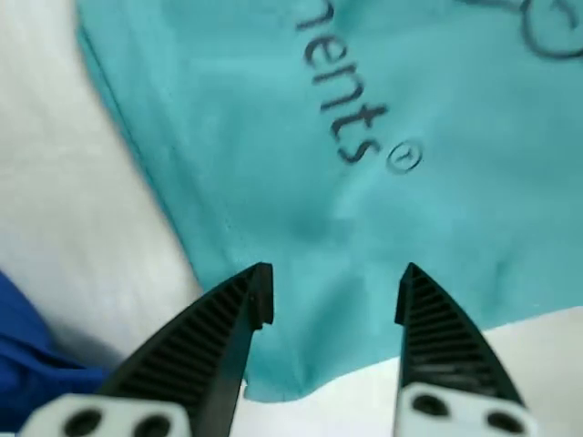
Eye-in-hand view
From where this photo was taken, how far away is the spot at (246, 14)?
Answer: 13.2 centimeters
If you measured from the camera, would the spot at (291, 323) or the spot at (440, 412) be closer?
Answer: the spot at (440, 412)
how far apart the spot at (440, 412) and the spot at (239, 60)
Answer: 11.7 centimeters
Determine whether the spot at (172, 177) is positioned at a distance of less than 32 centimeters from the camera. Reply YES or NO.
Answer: YES
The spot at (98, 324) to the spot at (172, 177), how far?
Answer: 7.2 centimeters
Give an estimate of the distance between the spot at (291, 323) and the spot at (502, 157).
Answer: 10.1 centimeters
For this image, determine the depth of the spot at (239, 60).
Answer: 13.8 centimeters
